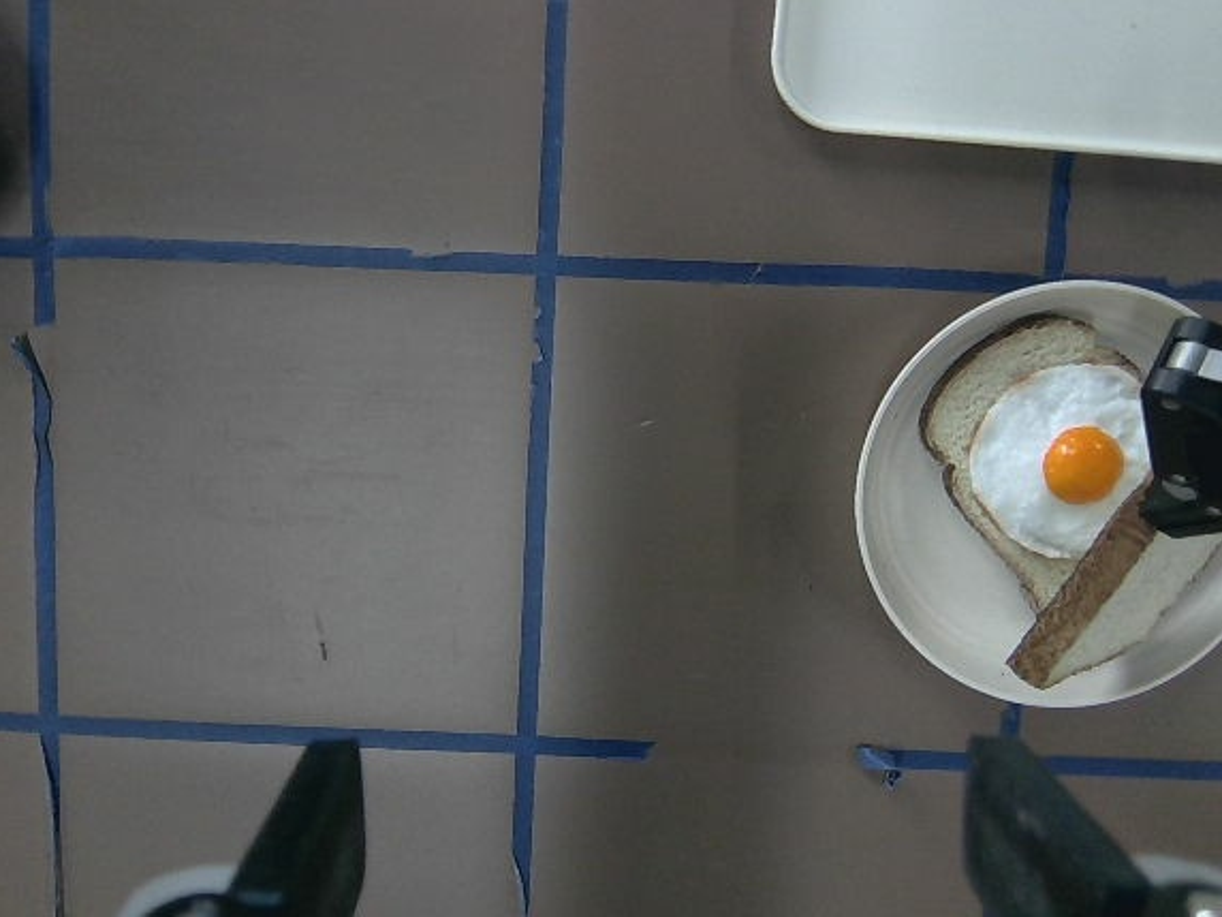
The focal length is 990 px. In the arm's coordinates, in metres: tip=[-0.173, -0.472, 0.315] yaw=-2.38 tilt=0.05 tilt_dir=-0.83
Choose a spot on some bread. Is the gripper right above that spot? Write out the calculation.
Bread: pixel (1039, 340)
Where the gripper would land: (608, 484)
Error right in the picture ≈ 0.199 m
Error up in the picture ≈ 0.065 m
Picture right, in the arm's axes = (cos(yaw), sin(yaw)) = (cos(-2.38), sin(-2.38)) = (-0.724, -0.690)
Picture up, in the arm's axes = (-sin(yaw), cos(yaw)) = (0.690, -0.724)
Move = error right × picture right + error up × picture up = 0.199 × (-0.724, -0.690) + 0.065 × (0.690, -0.724) = (-0.099, -0.184) m
Target = tip + move = (-0.173, -0.472) + (-0.099, -0.184) = (-0.272, -0.656) m
Length of the move = √((-0.099)² + (-0.184)²) = 0.209 m
Lined up (within 0.02 m)? 0.209 ≥ 0.02, so no
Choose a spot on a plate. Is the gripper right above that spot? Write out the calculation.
Plate: pixel (949, 595)
Where the gripper would land: (608, 484)
Error right in the picture ≈ 0.163 m
Error up in the picture ≈ -0.057 m
Picture right, in the arm's axes = (cos(yaw), sin(yaw)) = (cos(-2.38), sin(-2.38)) = (-0.724, -0.690)
Picture up, in the arm's axes = (-sin(yaw), cos(yaw)) = (0.690, -0.724)
Move = error right × picture right + error up × picture up = 0.163 × (-0.724, -0.690) + (-0.057) × (0.690, -0.724) = (-0.157, -0.071) m
Target = tip + move = (-0.173, -0.472) + (-0.157, -0.071) = (-0.330, -0.543) m
Length of the move = √((-0.157)² + (-0.071)²) = 0.172 m
Lined up (within 0.02 m)? 0.172 ≥ 0.02, so no
